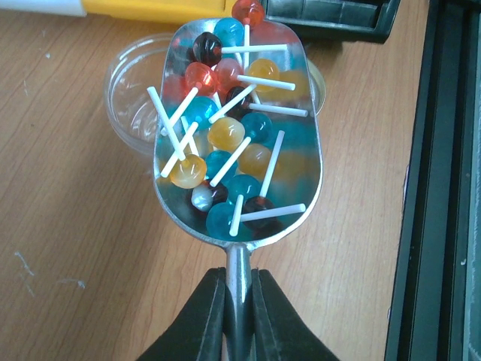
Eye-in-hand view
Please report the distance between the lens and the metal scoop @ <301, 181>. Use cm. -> about 10.7 centimetres
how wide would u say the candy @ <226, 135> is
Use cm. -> about 1.3 centimetres
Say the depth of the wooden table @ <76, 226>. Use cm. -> about 20.7 centimetres
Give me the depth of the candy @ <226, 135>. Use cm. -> about 11.5 centimetres
